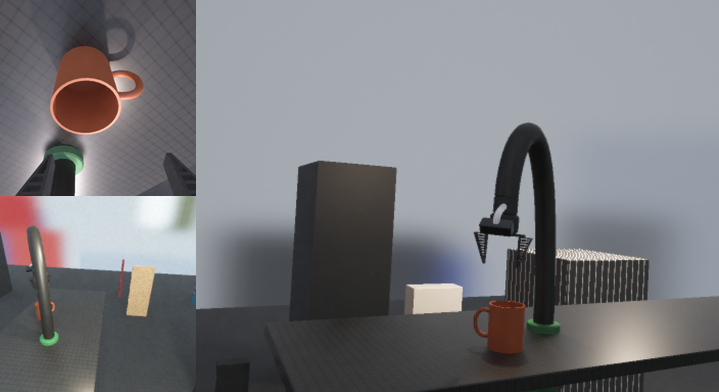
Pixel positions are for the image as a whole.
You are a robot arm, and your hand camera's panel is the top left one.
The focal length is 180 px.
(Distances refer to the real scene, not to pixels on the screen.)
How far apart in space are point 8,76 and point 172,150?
37.4cm

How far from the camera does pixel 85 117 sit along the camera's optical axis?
0.26 metres

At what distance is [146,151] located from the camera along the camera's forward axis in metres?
0.42

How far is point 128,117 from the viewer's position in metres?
0.36

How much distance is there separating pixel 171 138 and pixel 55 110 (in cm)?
28.4

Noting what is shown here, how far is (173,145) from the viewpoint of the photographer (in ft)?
1.36

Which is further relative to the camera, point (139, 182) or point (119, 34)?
point (139, 182)

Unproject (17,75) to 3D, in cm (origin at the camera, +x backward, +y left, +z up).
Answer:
(-29.2, 13.0, 3.6)

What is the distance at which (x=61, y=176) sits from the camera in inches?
13.78

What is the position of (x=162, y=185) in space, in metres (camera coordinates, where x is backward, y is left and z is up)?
(-2.076, -0.711, -0.967)

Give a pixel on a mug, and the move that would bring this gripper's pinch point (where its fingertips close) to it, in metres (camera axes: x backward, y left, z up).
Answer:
[88,97], offset (-0.176, 0.022, 0.043)

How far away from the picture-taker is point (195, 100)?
0.35 metres

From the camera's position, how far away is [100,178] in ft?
1.53

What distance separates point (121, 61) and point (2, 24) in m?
0.18

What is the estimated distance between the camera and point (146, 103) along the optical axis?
343 millimetres

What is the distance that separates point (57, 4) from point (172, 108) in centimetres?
26.7
